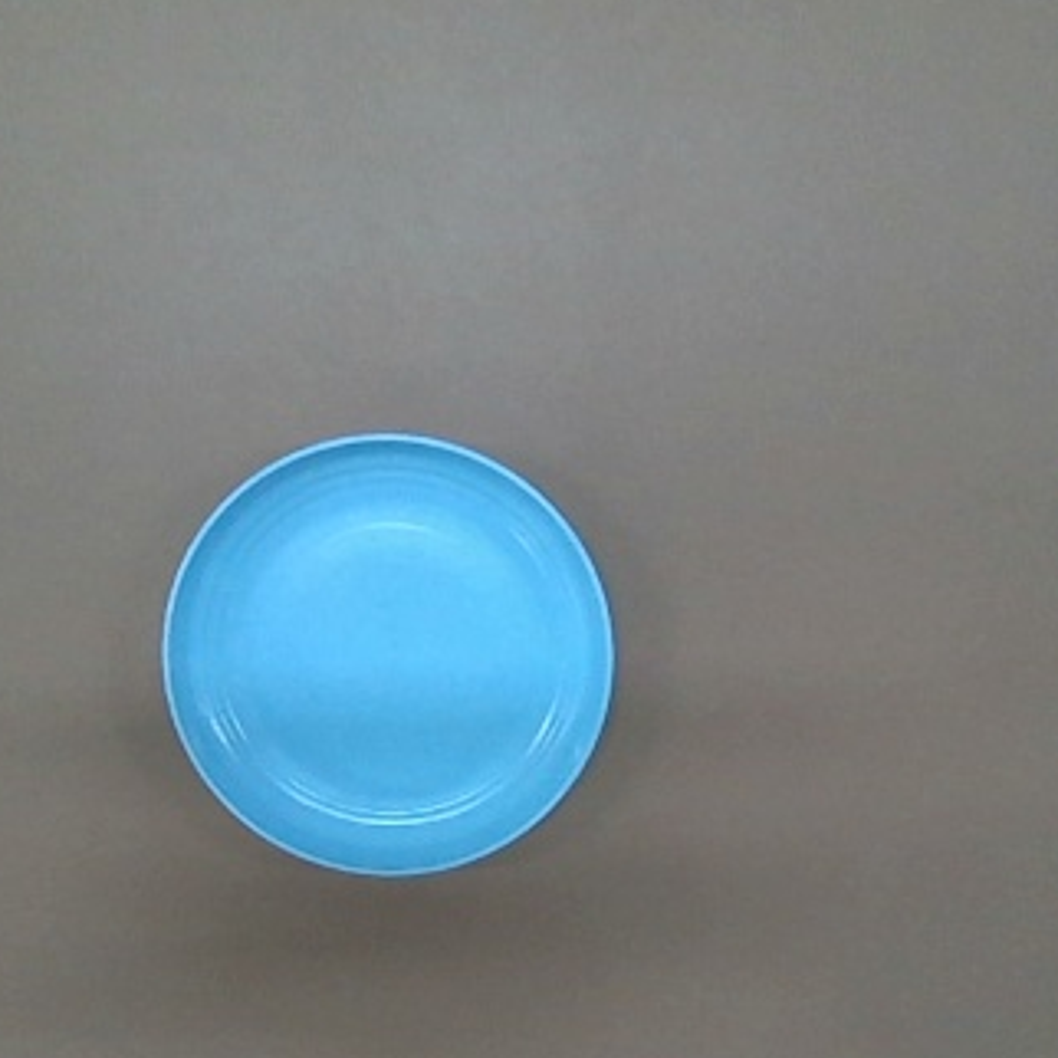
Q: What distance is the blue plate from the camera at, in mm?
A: 577
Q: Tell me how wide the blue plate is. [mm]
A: 197
